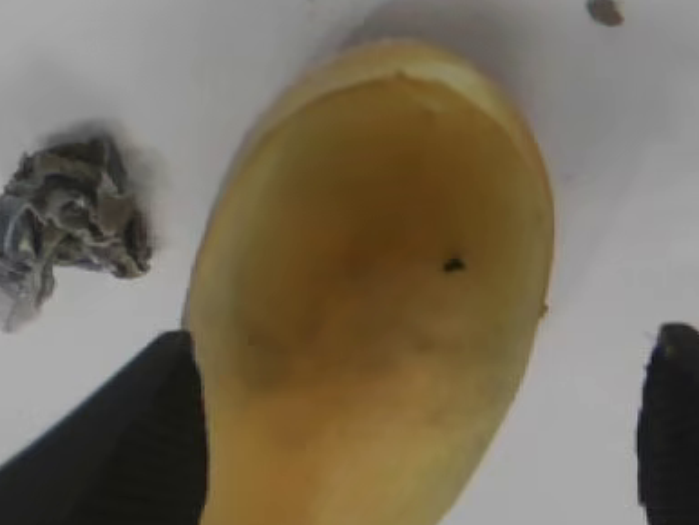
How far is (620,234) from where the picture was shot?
0.588 feet

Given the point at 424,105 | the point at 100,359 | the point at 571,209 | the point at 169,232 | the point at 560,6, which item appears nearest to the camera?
the point at 424,105

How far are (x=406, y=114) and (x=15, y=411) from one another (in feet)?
0.574

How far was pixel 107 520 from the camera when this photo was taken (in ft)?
0.297

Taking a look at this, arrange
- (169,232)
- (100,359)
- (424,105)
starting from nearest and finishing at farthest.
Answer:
1. (424,105)
2. (169,232)
3. (100,359)

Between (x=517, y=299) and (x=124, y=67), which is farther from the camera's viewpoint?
(x=124, y=67)

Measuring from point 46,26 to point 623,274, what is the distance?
130 millimetres

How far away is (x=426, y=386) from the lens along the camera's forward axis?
133 millimetres

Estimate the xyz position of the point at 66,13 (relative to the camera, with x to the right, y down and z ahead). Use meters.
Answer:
(-0.057, -0.051, 0.183)

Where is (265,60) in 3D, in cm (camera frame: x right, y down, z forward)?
(-1.7, -4.0, 17.7)

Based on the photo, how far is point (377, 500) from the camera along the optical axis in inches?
5.75

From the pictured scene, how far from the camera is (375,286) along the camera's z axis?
12.5 centimetres

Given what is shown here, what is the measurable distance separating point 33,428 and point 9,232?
3.30 inches

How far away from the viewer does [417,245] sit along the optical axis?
0.122m

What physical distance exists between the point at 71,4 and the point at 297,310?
3.60 inches

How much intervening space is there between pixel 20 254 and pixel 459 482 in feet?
0.334

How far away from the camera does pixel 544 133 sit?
171mm

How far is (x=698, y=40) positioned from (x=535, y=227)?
57 millimetres

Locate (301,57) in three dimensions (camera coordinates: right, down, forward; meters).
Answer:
(-0.010, -0.041, 0.175)

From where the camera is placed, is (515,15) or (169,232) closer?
(515,15)

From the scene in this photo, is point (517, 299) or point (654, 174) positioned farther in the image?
point (654, 174)

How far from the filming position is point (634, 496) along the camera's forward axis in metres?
0.217

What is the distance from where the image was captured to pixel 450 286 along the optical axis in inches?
4.88
